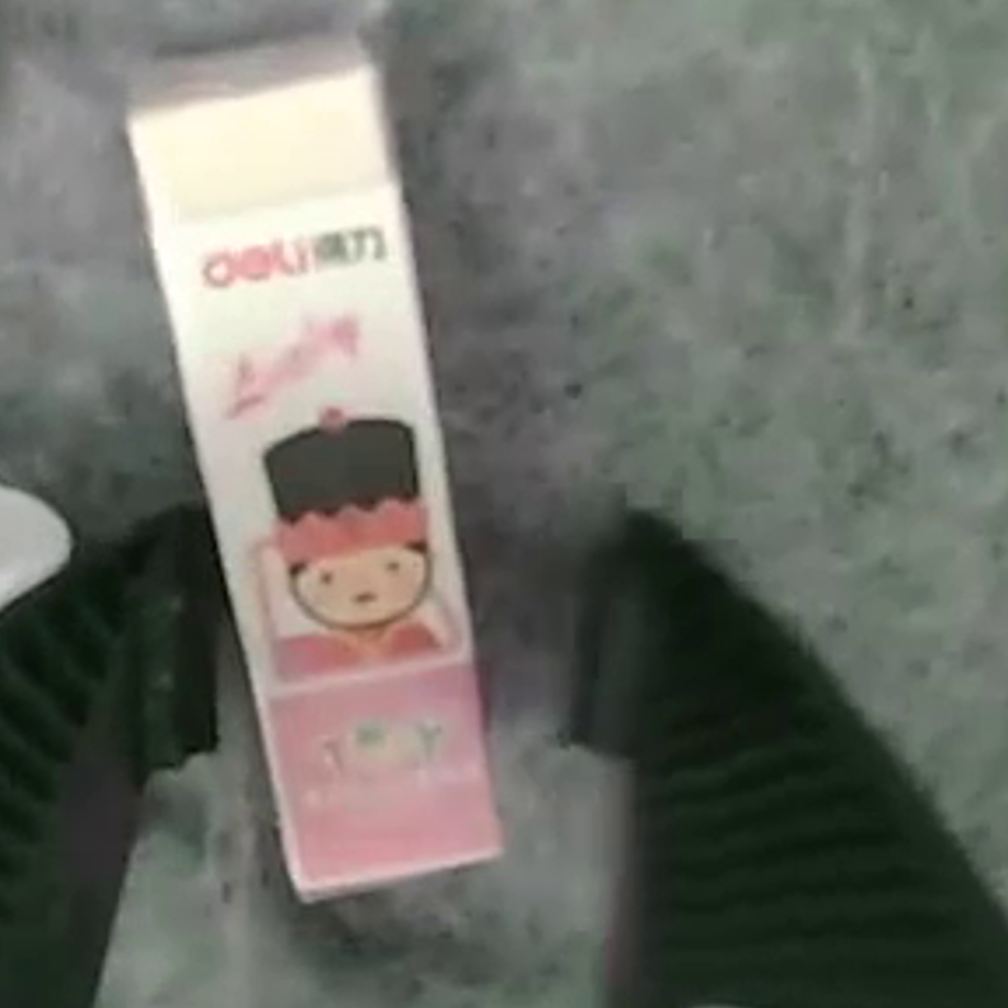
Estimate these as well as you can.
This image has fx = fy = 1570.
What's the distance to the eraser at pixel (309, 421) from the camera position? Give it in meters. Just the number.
0.106

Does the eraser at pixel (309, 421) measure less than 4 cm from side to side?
Yes

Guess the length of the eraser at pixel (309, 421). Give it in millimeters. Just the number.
62

